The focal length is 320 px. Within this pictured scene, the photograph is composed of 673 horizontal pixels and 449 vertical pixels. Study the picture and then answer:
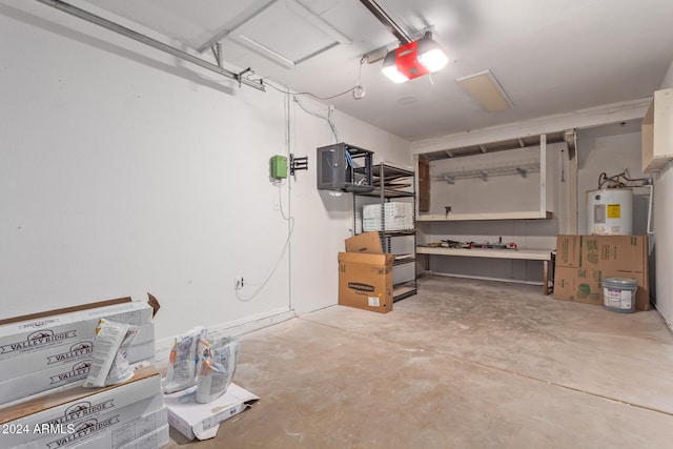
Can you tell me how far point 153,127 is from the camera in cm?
240

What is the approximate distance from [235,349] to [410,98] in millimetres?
3251

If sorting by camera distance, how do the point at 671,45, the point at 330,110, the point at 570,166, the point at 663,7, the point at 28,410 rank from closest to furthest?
the point at 28,410 < the point at 663,7 < the point at 671,45 < the point at 330,110 < the point at 570,166

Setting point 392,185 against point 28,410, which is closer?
point 28,410

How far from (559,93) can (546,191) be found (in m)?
1.76

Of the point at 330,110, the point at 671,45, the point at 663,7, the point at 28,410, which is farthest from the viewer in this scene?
the point at 330,110

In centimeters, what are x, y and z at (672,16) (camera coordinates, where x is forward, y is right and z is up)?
(226, 240, 148)

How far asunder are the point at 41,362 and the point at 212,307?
1398 millimetres

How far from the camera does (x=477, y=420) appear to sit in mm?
1639

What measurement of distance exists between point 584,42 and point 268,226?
10.4 feet

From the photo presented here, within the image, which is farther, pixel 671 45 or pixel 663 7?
pixel 671 45

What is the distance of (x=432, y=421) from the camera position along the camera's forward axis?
64.2 inches

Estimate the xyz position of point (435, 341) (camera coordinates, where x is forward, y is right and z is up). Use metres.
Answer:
(2.71, 0.85, -1.00)

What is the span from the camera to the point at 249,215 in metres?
3.06

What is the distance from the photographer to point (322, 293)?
385cm

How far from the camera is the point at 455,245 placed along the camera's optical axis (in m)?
5.27

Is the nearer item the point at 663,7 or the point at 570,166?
the point at 663,7

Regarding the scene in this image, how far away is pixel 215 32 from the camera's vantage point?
2.42 meters

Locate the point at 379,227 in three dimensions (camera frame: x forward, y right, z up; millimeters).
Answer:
(4086, 549, -41)

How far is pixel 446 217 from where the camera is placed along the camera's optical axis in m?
5.15

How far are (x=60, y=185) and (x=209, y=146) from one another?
1084mm

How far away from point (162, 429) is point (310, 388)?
81 centimetres

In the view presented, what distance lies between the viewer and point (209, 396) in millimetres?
1737
